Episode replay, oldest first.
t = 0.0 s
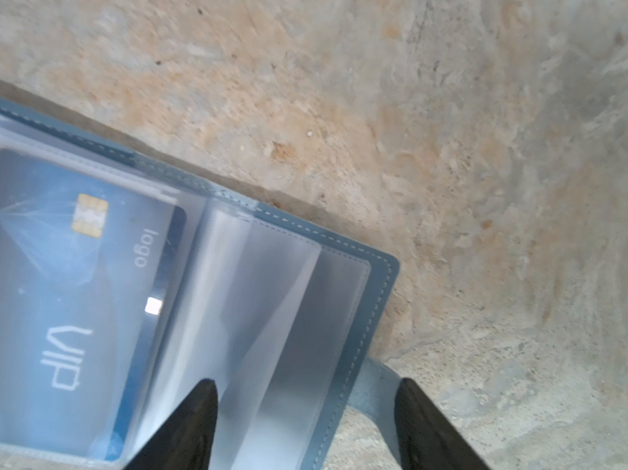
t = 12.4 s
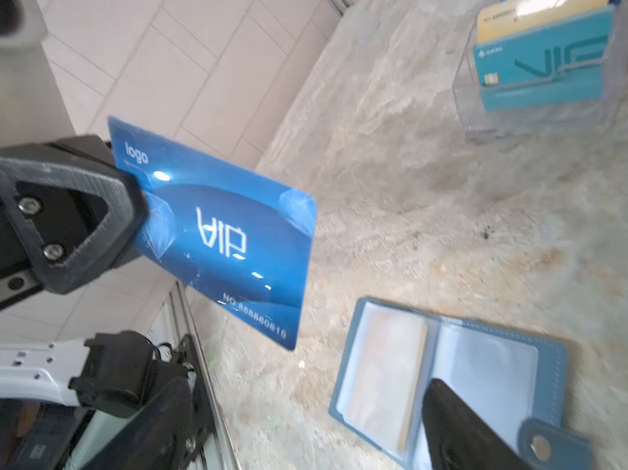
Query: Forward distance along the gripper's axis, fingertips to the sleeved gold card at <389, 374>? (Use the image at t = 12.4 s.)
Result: about 9.8 centimetres
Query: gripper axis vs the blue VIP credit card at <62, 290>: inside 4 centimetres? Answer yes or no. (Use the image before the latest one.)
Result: no
